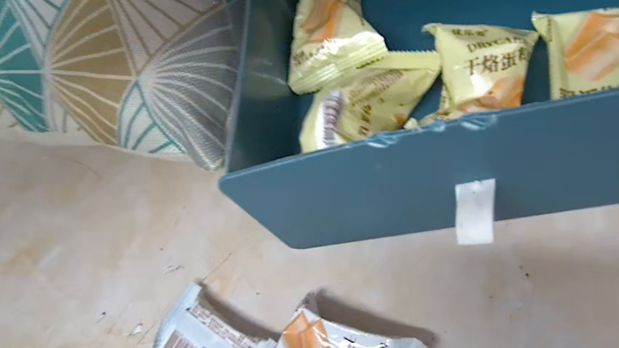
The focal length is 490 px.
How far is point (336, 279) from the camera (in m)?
0.31
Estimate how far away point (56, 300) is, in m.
0.38
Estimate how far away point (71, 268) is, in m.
0.39
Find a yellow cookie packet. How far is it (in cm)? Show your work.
Pixel: (369, 104)
Opposite edges: (300, 134), (440, 68)
Size in the image = √((440 − 300)² + (134 − 68)²) = 155 px
True size ≈ 7.1 cm
Distance from the camera = focal length × true size ÷ size in the image = 490 × 7.1 ÷ 155 = 22.4 cm
